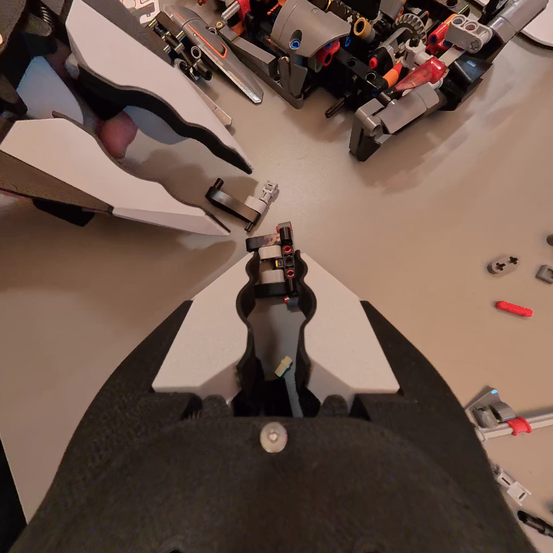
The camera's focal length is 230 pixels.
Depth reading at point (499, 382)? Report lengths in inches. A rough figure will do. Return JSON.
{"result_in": 5}
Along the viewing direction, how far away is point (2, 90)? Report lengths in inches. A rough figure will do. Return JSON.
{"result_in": 3}
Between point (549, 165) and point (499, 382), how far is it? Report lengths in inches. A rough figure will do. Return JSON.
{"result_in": 5}
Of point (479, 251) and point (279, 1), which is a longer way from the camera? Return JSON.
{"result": "point (279, 1)"}
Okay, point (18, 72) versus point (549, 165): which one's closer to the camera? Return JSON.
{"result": "point (18, 72)"}
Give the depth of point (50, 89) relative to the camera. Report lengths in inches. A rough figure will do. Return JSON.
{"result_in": 4}
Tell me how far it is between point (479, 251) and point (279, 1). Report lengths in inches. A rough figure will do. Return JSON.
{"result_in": 8}
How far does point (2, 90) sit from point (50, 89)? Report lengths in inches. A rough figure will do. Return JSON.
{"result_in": 1}
